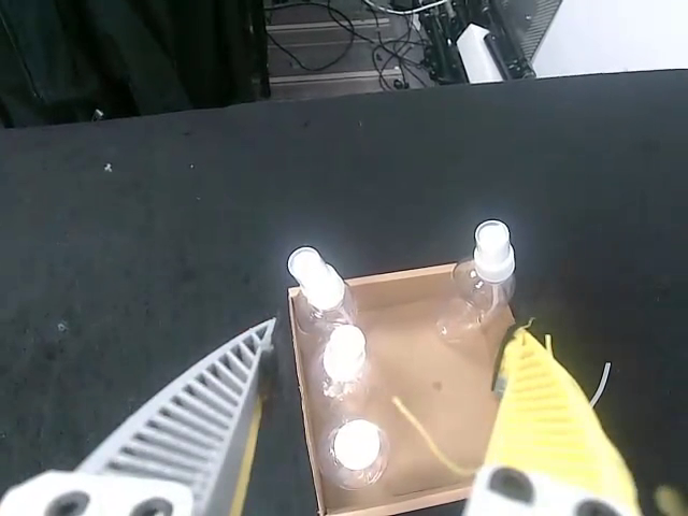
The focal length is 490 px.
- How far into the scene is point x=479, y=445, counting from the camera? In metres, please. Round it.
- 0.36 metres
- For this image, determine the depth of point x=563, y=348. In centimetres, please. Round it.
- 40 centimetres
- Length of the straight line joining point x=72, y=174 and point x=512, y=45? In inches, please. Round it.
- 47 inches
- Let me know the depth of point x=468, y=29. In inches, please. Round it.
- 55 inches
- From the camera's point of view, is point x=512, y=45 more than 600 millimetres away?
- yes
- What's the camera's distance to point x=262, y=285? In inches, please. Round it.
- 17 inches
